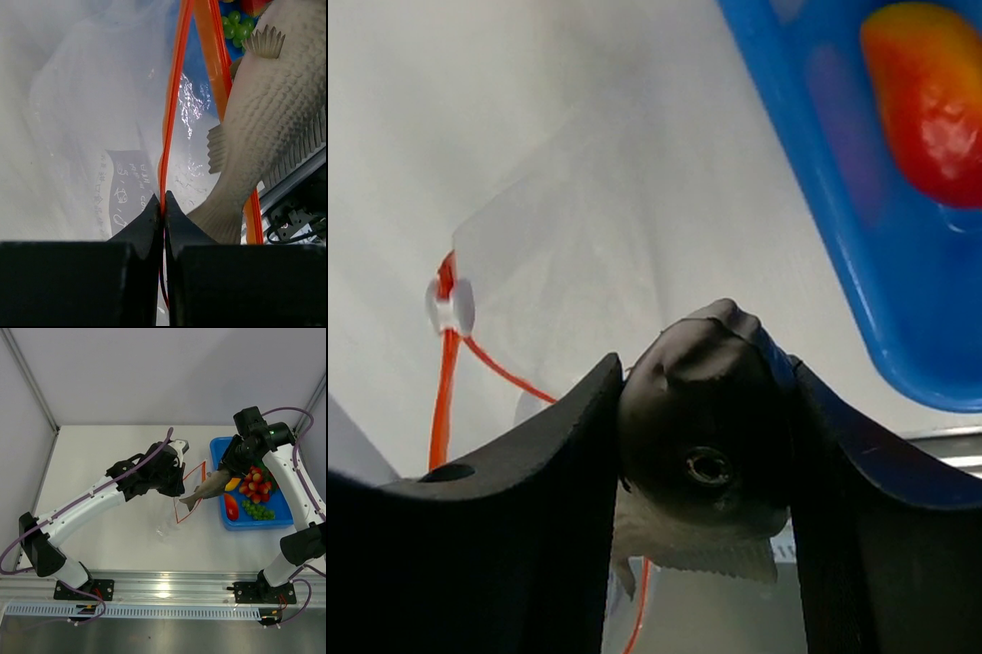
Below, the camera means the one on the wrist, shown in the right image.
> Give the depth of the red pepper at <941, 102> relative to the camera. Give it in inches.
Roughly 10.8 in.
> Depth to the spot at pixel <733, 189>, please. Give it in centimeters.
Roughly 38.8 cm.
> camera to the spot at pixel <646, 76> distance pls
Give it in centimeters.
Roughly 37.4 cm.
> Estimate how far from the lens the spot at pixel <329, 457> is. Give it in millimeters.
Roughly 804 mm.
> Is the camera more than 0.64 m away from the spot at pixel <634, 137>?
Nope.
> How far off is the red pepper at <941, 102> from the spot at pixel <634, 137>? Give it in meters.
Roughly 0.204 m.
